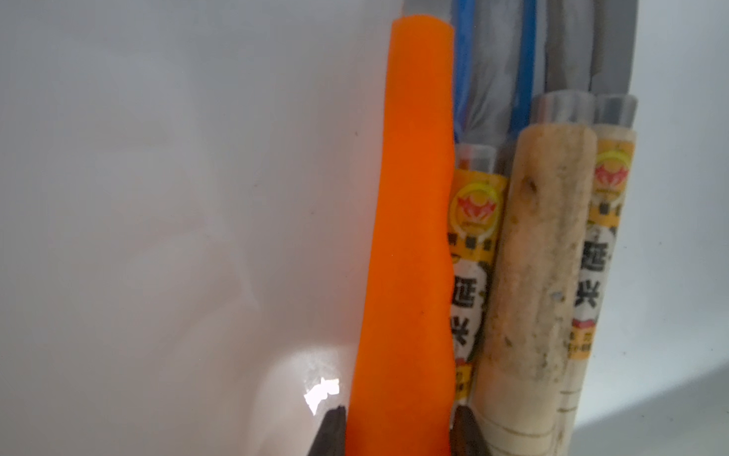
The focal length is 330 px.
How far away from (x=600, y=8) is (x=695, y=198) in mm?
83

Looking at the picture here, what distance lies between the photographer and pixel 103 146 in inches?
3.83

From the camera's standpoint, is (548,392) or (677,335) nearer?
(548,392)

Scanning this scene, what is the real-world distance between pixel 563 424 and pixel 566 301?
1.72 inches

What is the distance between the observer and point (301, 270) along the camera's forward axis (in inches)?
4.42

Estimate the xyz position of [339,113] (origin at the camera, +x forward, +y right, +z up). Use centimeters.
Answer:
(10.1, -0.7, 3.2)

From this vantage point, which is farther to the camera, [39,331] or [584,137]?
[39,331]

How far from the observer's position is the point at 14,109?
0.309ft

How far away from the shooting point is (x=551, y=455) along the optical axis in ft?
0.314

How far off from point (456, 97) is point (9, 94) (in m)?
0.118

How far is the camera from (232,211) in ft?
0.342

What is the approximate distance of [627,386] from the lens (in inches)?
5.35

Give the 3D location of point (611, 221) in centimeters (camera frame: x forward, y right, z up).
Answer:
(9.5, 7.3, 0.2)

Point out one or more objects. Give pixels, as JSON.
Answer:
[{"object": "orange-handled sickle", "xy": [410, 238]}]

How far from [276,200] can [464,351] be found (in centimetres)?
7.1

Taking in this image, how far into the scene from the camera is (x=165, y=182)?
0.101 metres

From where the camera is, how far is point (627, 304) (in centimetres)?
12.7

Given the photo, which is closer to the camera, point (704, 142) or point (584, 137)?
point (584, 137)
